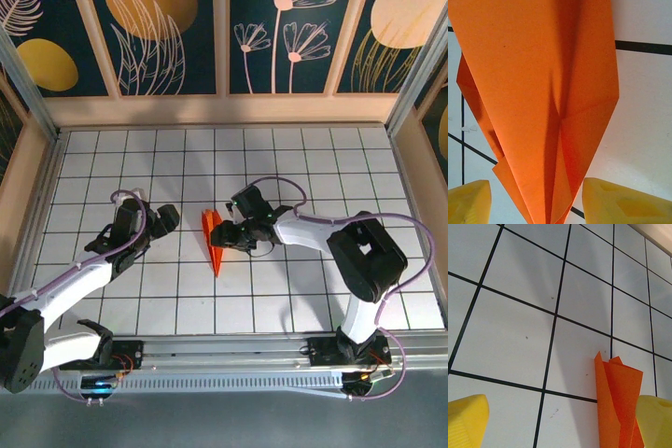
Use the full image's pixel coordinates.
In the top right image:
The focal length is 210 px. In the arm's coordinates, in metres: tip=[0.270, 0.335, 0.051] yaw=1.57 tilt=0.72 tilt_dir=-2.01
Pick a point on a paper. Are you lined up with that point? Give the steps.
Paper: pixel (542, 90)
Going straight down, the gripper lands at: (567, 167)
Error right in the image ≈ -0.007 m
Error up in the image ≈ 0.043 m
Image right, in the arm's axes = (cos(yaw), sin(yaw)) = (cos(1.57), sin(1.57)) = (0.001, 1.000)
Image up, in the arm's axes = (-sin(yaw), cos(yaw)) = (-1.000, 0.001)
Move = error right × image right + error up × image up = -0.007 × (0.001, 1.000) + 0.043 × (-1.000, 0.001) = (-0.043, -0.007) m
Goal = tip + move = (0.270, 0.335) + (-0.043, -0.007) = (0.227, 0.328) m
Length of the move = √((-0.043)² + (-0.007)²) = 0.044 m
Lined up (within 0.02 m)? 0.044 ≥ 0.02, so no
